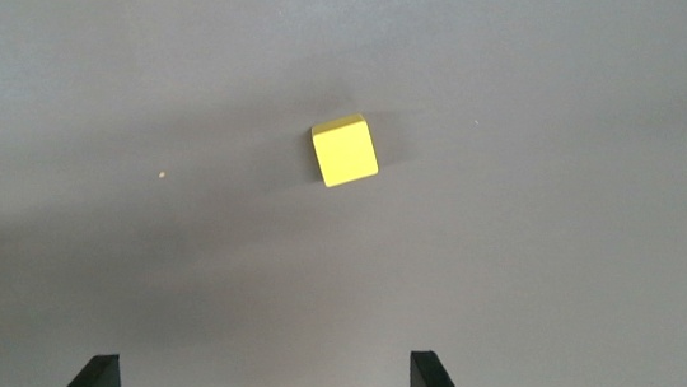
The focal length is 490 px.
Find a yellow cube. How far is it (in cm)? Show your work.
Position in the image: (344, 149)
Opposite edges: (336, 120), (353, 179)
Size in the image = √((353 − 336)² + (179 − 120)²) = 61 px
True size ≈ 5.7 cm
Distance from the camera = focal length × true size ÷ size in the image = 490 × 5.7 ÷ 61 = 45.8 cm
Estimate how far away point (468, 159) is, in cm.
49.0
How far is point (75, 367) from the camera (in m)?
0.572
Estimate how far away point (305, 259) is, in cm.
52.6
